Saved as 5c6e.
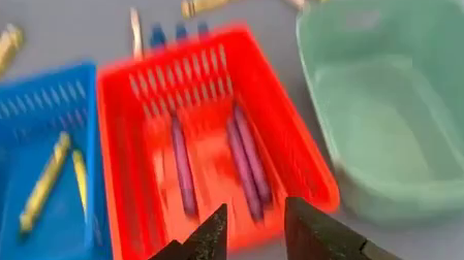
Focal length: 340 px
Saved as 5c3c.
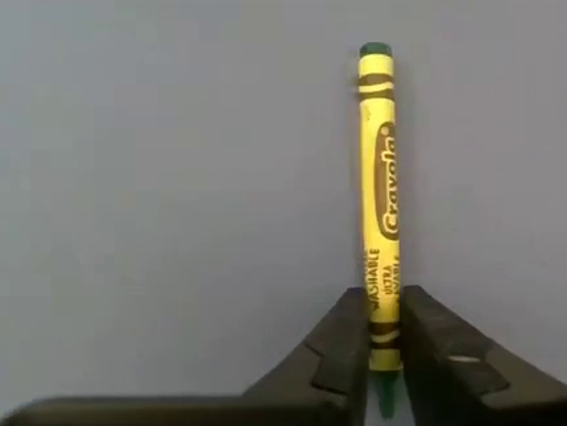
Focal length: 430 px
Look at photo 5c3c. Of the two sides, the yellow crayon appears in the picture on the right.
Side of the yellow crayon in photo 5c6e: left.
